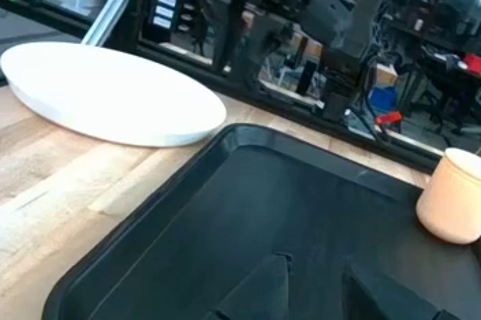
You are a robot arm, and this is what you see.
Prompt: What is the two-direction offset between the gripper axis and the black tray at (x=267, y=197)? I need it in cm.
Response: 3 centimetres left; 10 centimetres down

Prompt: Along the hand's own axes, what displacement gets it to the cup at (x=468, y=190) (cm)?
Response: 19 centimetres right; 10 centimetres down; 37 centimetres forward

